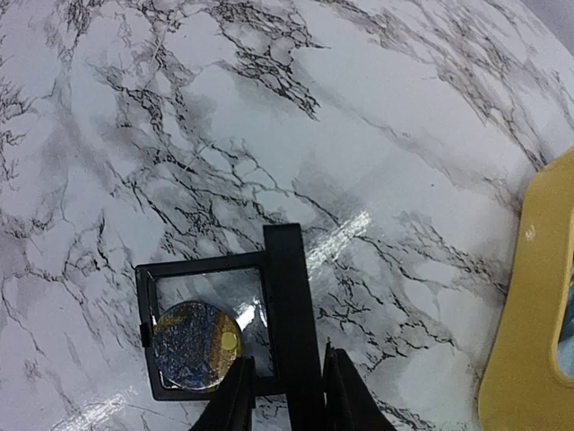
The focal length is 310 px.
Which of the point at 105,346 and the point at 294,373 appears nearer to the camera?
the point at 294,373

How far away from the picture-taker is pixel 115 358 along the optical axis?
5.43 inches

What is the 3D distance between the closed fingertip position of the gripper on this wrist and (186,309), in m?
0.059

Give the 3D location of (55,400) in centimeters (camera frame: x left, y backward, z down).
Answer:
(13.7, -12.9, 11.4)

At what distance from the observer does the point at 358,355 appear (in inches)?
5.58

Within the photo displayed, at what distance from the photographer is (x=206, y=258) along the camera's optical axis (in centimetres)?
15.1

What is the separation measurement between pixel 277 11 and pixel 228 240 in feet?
0.543

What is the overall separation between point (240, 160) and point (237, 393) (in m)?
0.120

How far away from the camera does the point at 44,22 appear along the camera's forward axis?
0.196 m

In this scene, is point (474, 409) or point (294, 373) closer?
point (294, 373)

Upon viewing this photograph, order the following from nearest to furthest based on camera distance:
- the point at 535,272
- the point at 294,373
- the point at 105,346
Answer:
the point at 294,373 → the point at 535,272 → the point at 105,346

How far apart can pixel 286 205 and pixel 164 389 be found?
0.113 metres

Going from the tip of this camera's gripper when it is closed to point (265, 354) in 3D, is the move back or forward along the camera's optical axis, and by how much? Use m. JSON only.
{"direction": "forward", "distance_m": 0.048}

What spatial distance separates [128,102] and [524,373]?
0.263 m

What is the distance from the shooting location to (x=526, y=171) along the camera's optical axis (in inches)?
6.58

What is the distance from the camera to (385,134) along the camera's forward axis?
169 mm

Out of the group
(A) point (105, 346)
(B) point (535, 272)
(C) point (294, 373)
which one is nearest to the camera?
(C) point (294, 373)

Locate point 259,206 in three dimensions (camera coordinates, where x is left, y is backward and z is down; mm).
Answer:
(10, -158, -3)

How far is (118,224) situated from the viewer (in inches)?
6.07

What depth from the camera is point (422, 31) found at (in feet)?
0.627

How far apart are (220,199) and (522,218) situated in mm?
181

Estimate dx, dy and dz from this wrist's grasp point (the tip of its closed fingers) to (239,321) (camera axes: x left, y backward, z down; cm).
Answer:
(2.1, -5.1, 0.1)

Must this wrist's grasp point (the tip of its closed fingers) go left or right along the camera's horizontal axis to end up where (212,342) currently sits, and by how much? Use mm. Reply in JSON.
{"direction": "left", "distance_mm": 31}

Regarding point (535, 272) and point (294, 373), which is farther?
point (535, 272)

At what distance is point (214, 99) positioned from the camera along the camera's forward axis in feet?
0.565

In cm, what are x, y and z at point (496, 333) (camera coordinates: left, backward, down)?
(-12.9, -14.3, 7.2)

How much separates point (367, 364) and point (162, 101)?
0.619ft
